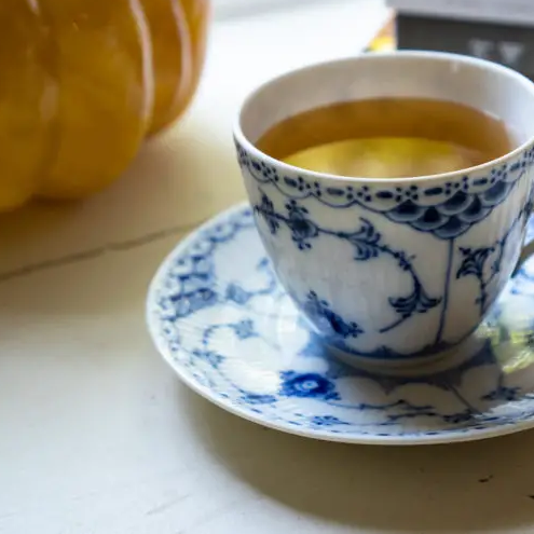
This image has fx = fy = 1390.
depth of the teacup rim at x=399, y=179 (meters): 0.33
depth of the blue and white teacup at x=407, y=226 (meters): 0.34
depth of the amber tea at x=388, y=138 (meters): 0.39
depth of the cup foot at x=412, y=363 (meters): 0.37
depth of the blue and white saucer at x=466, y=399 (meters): 0.36
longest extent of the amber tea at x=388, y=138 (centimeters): 7
